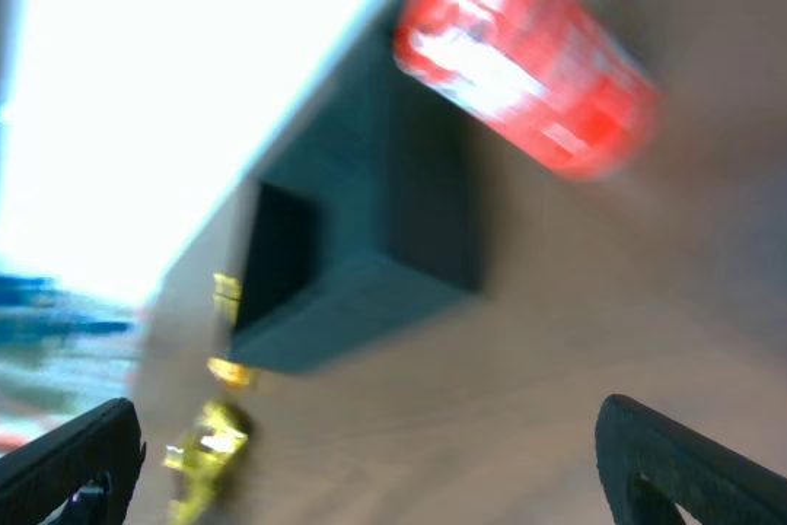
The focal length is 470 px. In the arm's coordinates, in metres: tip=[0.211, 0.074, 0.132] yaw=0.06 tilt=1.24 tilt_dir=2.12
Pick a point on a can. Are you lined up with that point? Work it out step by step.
Can: pixel (526, 80)
Spot straight below the gripper: (688, 488)
Gap right in the image ≈ 0.017 m (measured parallel to the ground, though from here the point appears left of the landing spot)
Gap up in the image ≈ 0.149 m
Image right, in the arm's axes = (cos(yaw), sin(yaw)) = (cos(0.06), sin(0.06)) = (0.998, 0.060)
Image up, in the arm's axes = (-sin(yaw), cos(yaw)) = (-0.060, 0.998)
Move = gap right · image right + gap up · image up = 0.017 · (0.998, 0.060) + 0.149 · (-0.060, 0.998) = (0.008, 0.150) m
Target = tip + move = (0.211, 0.074) + (0.008, 0.150) = (0.219, 0.224) m
Length of the move = √(0.008² + 0.150²) = 0.150 m
Lined up (within 0.02 m)? 0.150 ≥ 0.02, so no
